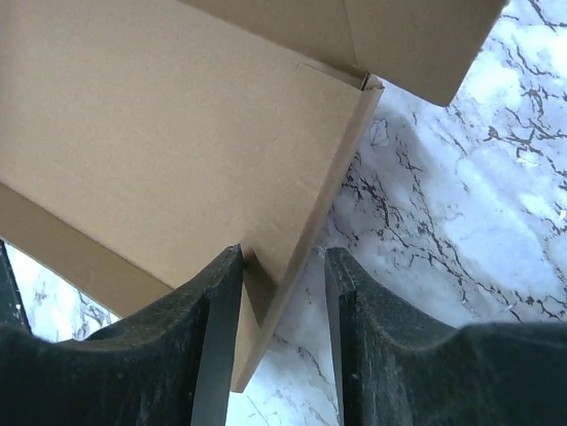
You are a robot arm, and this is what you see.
### depth of the point at (310, 371)
In centimeters, please.
18.3 centimetres

### How much farther than the point at (358, 67) is the point at (198, 254) from the camera? In centimeters, please.
6.5 centimetres

### Let me know how far beyond the point at (496, 207) the point at (129, 262) sits along the viewing direction. In centimeters, please.
5.9 centimetres

### Camera-wise, the point at (357, 250) or the point at (25, 287), which is closer?
the point at (357, 250)

### Give me the direct distance from the point at (129, 262) to the point at (198, 254). In centimeters, please.
4.4 centimetres

